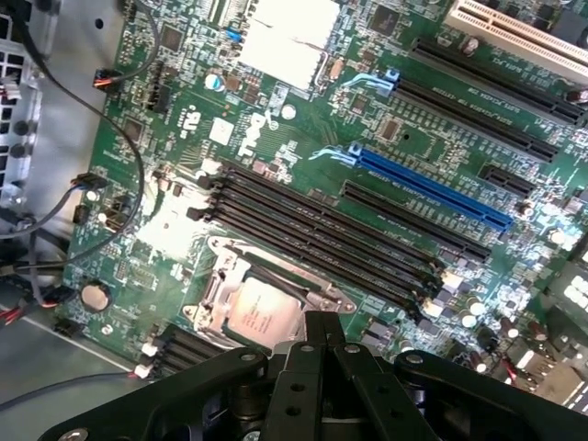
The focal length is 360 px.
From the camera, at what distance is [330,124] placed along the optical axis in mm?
202

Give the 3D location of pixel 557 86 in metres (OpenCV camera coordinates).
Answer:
(0.132, -0.069, 0.179)

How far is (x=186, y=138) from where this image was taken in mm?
218

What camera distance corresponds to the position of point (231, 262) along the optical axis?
228 millimetres

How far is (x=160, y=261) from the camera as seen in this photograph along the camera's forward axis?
0.244 metres

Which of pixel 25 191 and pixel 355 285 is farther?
pixel 25 191

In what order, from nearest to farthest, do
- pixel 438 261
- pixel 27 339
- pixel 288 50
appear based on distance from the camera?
pixel 288 50, pixel 438 261, pixel 27 339

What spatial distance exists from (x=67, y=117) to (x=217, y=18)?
12.8 centimetres

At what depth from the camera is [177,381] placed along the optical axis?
9.0 cm

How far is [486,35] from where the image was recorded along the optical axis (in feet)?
0.558

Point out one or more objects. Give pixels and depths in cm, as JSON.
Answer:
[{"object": "green motherboard", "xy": [303, 138], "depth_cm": 20.7}, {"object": "metal-rimmed socket", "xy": [223, 276], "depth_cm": 23.7}, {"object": "cpu", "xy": [256, 313], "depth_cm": 23.3}]

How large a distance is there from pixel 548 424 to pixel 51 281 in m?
0.303

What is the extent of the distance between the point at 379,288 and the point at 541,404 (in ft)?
0.451

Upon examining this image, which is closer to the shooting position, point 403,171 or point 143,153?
point 403,171

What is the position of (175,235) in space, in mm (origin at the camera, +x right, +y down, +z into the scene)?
(-78, 7, 237)

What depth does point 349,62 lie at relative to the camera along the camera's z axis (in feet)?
0.630

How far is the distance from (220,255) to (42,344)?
0.149 metres

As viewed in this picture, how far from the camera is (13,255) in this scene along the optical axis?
0.268 meters
